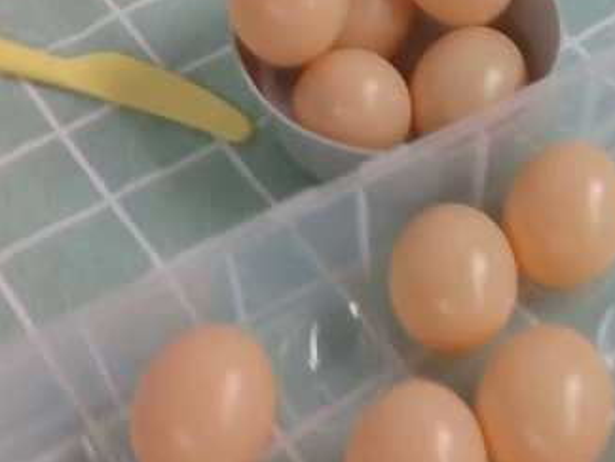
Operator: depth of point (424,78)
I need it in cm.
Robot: Point (424,78) sits about 41.1cm away.
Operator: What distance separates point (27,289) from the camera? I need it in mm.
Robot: I'd say 417mm.
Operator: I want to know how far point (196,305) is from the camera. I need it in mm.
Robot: Somewhere near 375mm.
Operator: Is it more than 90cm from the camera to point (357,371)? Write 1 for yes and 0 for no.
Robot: 0
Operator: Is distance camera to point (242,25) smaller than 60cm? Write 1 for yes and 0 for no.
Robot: 1
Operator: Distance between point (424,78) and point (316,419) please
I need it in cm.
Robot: approx 12.7cm
